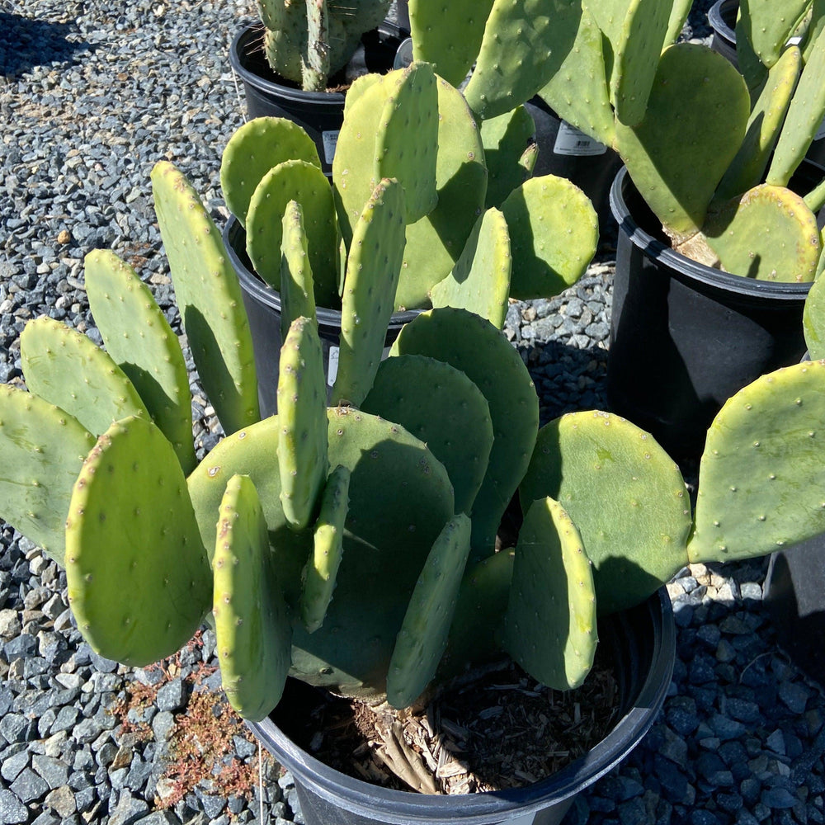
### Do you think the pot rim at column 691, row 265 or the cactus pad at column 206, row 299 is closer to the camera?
The cactus pad, it seems.

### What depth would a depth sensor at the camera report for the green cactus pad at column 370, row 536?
The green cactus pad at column 370, row 536 sits about 40.6in away.

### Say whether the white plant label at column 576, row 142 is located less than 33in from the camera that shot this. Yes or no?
No

